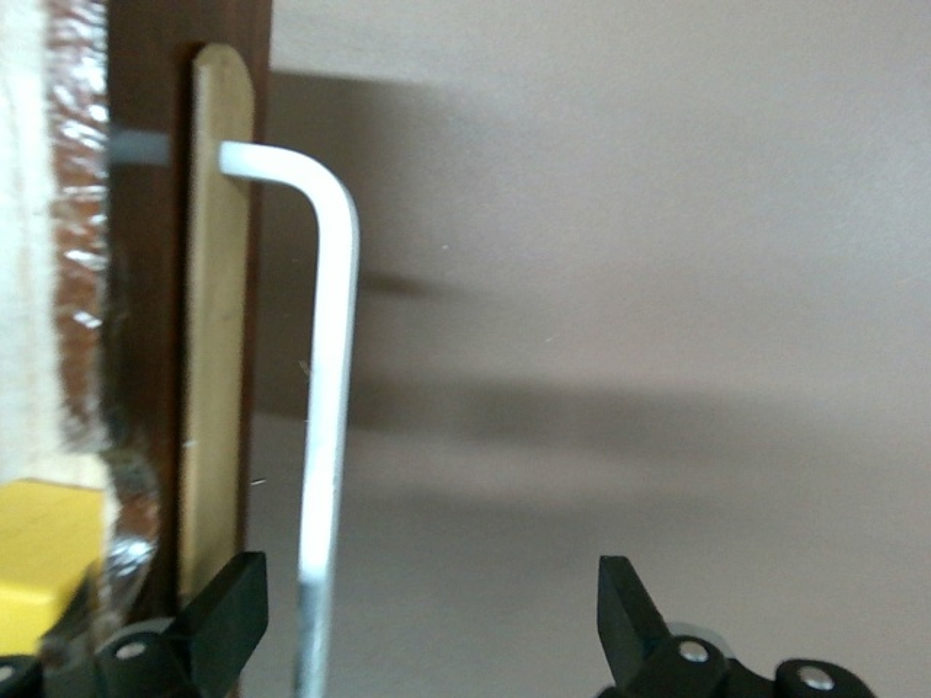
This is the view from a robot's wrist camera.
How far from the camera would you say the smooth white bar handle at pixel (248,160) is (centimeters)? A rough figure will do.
13cm
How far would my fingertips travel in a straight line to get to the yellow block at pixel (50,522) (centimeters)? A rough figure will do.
10cm
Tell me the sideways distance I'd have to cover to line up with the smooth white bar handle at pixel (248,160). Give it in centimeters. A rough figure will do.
left 4cm
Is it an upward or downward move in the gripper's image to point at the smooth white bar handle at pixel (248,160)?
up
